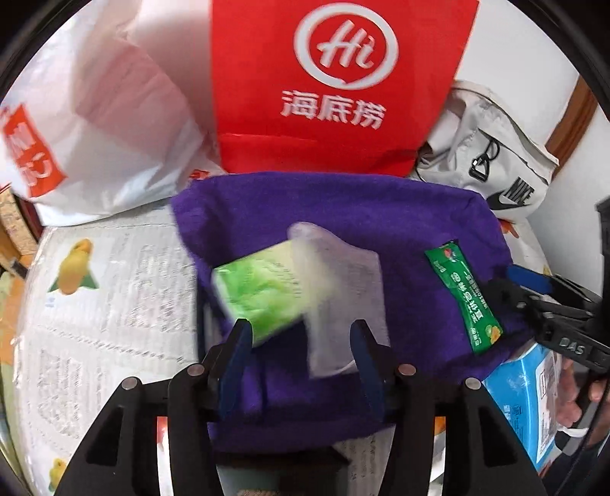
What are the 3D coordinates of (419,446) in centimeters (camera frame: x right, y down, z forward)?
(3.1, 4.8, 4.2)

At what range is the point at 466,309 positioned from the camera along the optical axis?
0.626 ft

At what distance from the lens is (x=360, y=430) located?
0.110 m

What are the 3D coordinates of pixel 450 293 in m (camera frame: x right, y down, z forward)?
(0.152, 0.029, 0.203)

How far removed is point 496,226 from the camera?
0.723 feet

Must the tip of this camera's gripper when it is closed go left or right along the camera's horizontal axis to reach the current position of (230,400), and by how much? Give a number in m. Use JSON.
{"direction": "left", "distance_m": 0.026}

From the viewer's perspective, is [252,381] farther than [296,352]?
No

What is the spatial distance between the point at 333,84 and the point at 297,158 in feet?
0.295

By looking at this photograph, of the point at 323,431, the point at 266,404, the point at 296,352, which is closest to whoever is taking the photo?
the point at 323,431

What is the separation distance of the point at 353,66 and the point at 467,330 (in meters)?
0.264

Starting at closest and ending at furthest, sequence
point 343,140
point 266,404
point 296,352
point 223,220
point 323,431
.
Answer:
point 323,431, point 266,404, point 296,352, point 223,220, point 343,140

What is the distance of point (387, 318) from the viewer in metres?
0.182

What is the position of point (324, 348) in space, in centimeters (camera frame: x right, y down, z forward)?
(1.5, 5.2, 14.0)

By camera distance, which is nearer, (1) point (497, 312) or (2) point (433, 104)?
(2) point (433, 104)

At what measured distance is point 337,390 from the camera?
0.490 feet

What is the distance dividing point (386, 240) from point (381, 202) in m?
0.044

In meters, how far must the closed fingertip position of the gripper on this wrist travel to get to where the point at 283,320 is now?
0.016

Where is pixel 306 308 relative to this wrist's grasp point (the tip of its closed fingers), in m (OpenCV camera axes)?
(0.004, -0.007, 0.016)

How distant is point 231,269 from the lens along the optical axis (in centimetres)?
14.9

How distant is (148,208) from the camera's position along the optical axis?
0.205m

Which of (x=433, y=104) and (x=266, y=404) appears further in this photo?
(x=433, y=104)

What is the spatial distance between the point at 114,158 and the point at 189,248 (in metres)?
0.106

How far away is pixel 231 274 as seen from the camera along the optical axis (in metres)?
0.147

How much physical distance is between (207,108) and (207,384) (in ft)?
0.801

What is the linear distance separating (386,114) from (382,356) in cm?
21.2

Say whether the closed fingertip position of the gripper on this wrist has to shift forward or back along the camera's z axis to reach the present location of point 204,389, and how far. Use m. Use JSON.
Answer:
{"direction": "back", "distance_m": 0.062}

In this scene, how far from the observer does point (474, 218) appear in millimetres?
234
